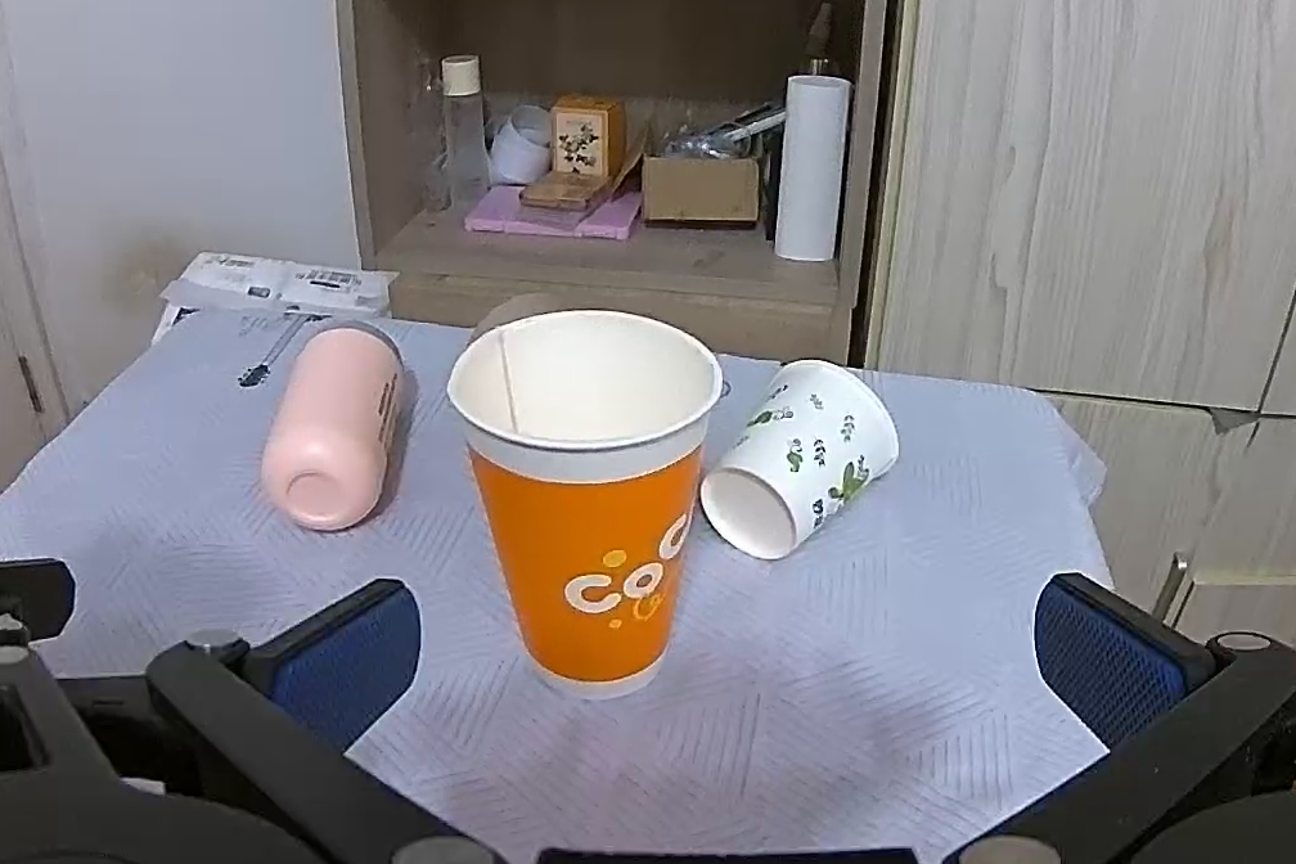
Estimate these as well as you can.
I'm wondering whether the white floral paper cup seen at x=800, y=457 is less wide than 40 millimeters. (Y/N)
N
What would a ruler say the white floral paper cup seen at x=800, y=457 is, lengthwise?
101 millimeters
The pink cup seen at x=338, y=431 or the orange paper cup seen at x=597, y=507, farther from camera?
the pink cup
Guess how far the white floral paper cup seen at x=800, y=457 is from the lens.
429 millimeters
